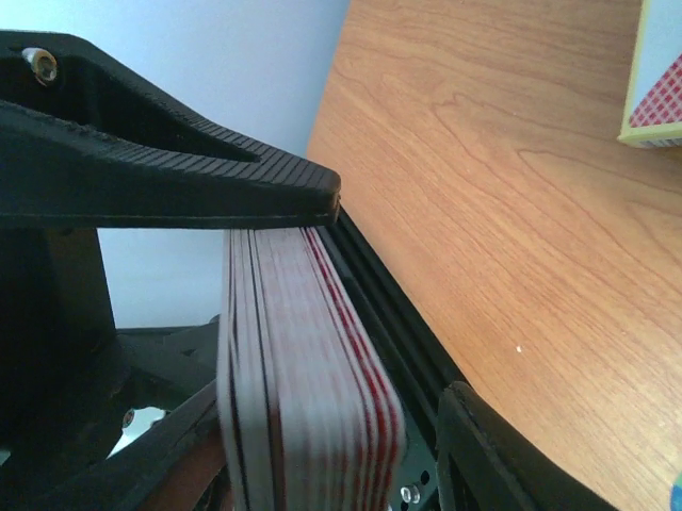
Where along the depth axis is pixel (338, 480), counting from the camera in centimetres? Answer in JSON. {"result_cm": 5.0}
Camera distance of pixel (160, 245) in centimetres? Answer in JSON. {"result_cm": 55.5}
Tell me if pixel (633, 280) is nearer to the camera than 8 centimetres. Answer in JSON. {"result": false}
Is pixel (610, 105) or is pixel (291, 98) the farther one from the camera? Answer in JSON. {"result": "pixel (291, 98)"}
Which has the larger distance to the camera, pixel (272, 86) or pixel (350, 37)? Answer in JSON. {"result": "pixel (272, 86)"}
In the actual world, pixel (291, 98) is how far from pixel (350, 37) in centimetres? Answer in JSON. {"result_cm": 11.1}
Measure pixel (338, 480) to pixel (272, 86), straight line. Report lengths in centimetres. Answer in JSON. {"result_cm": 48.2}
